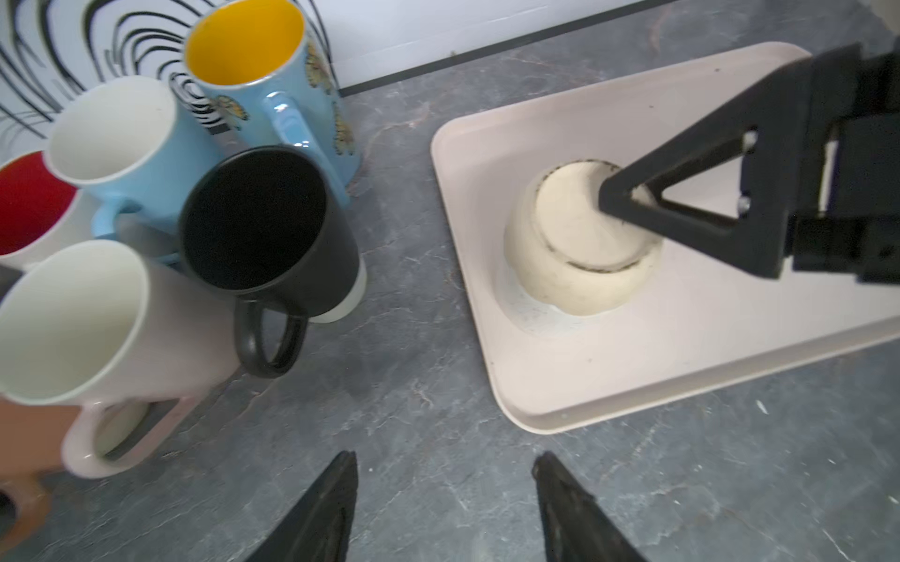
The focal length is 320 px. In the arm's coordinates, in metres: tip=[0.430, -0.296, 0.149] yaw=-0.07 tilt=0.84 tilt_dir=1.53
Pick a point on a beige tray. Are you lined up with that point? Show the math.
Beige tray: at (714, 326)
Spot straight below the gripper: (451, 440)
Offset right in the picture ≈ 0.200 m
Offset up in the picture ≈ 0.073 m
Picture right, in the arm's axes = (cos(yaw), sin(yaw)) = (cos(-0.07), sin(-0.07)) = (0.998, -0.070)
Picture up, in the arm's axes = (-sin(yaw), cos(yaw)) = (0.070, 0.998)
Move = offset right × picture right + offset up × picture up = 0.200 × (0.998, -0.070) + 0.073 × (0.070, 0.998) = (0.205, 0.059) m
New position = tip + move = (0.430, -0.296) + (0.205, 0.059) = (0.635, -0.237) m
Length of the move = √(0.205² + 0.059²) = 0.213 m
Lined up (within 0.02 m)? 0.213 ≥ 0.02, so no
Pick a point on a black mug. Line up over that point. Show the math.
Black mug: at (242, 252)
Spot straight below the gripper: (451, 440)
Offset right in the picture ≈ -0.134 m
Offset up in the picture ≈ 0.108 m
Picture right, in the arm's axes = (cos(yaw), sin(yaw)) = (cos(-0.07), sin(-0.07)) = (0.998, -0.070)
Picture up, in the arm's axes = (-sin(yaw), cos(yaw)) = (0.070, 0.998)
Move = offset right × picture right + offset up × picture up = -0.134 × (0.998, -0.070) + 0.108 × (0.070, 0.998) = (-0.126, 0.117) m
New position = tip + move = (0.430, -0.296) + (-0.126, 0.117) = (0.304, -0.179) m
Length of the move = √((-0.126)² + 0.117²) = 0.172 m
Lined up before moving (within 0.02 m)? 0.172 ≥ 0.02, so no
